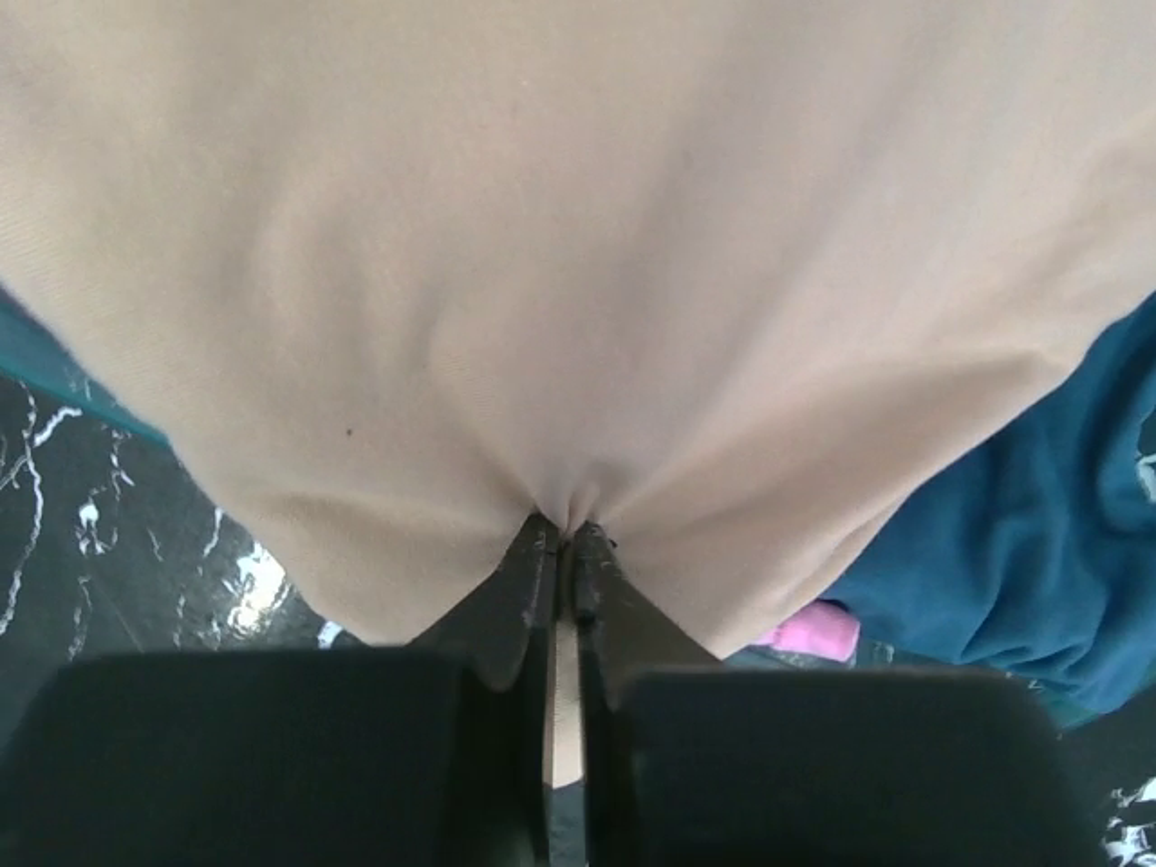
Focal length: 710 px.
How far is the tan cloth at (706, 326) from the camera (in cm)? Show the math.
Physical size ≈ 23.0 cm
Edges: (51, 326), (1104, 326)
Apparent size = 1104 − 51 = 1053 px
Depth = focal length × physical size ÷ apparent size = 710 × 23.0 ÷ 1053 = 15.5 cm
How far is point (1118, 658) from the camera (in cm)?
17.5
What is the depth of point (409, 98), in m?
0.130
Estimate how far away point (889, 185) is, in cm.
14.5
